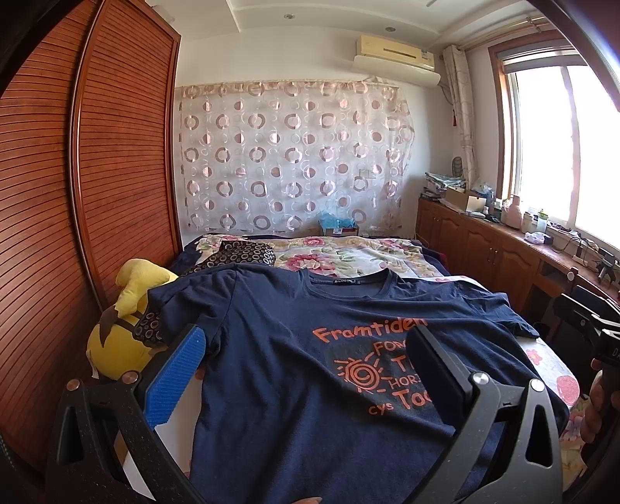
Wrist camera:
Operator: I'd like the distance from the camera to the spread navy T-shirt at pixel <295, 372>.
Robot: 0.28m
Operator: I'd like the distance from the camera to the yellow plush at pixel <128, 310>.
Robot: 0.43m
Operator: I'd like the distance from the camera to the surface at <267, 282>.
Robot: 0.42m
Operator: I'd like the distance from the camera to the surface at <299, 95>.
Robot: 1.70m
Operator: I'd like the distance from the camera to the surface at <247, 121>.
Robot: 1.76m
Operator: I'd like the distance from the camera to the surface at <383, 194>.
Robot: 2.07m
